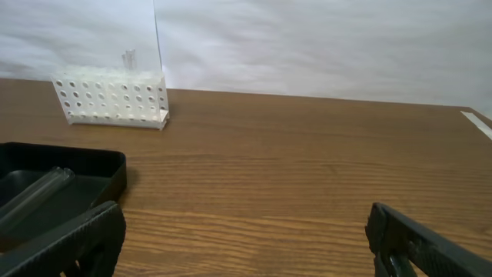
Question: For a two-finger grasp, how wide is the white perforated rack located at 108,96 in mm? Reply in plain English.
Answer: That'd be about 101 mm.

Question: I need the length of the white perforated rack located at 108,96. Answer in mm. Reply in plain English.
Answer: About 190 mm, I think.

